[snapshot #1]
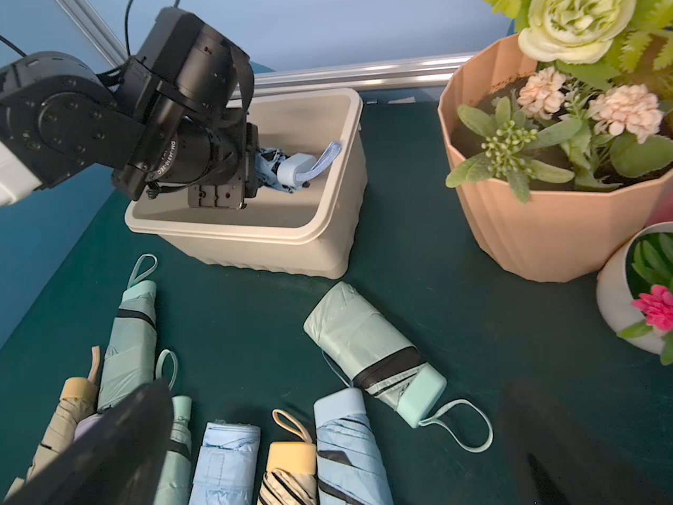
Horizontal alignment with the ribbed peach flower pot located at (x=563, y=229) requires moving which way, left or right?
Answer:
Right.
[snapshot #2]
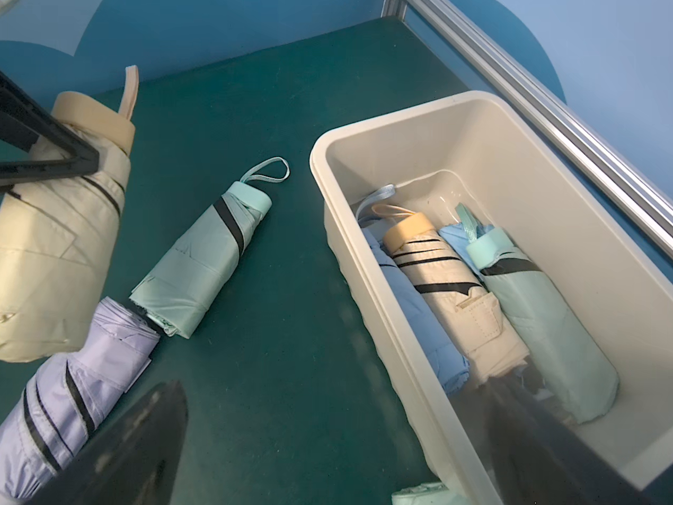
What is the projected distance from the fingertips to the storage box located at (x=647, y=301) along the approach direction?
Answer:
Around 17.0 centimetres.
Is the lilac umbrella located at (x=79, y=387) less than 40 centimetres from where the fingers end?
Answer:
Yes.
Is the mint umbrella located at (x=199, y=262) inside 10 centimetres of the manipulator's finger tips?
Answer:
No.
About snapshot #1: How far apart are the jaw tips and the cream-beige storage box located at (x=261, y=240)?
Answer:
Around 29.9 centimetres.
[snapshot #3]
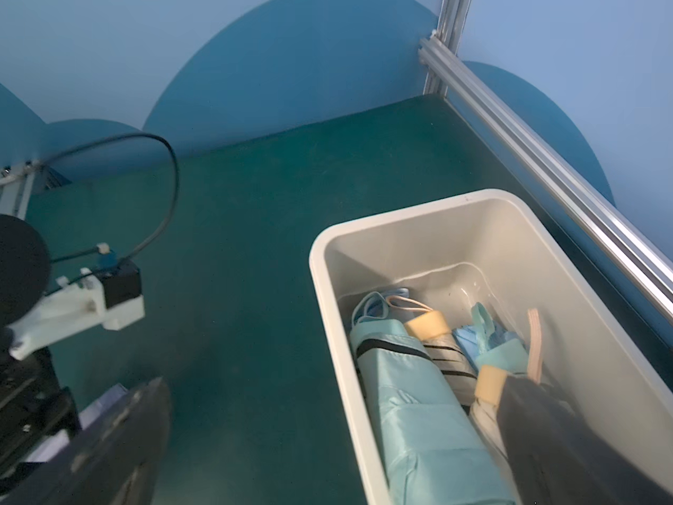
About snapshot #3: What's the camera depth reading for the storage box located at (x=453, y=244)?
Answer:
Around 37.3 centimetres.
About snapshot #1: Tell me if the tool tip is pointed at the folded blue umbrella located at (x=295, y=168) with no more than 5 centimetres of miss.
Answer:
No.
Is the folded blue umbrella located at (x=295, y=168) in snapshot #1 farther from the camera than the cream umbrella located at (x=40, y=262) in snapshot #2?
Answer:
Yes.
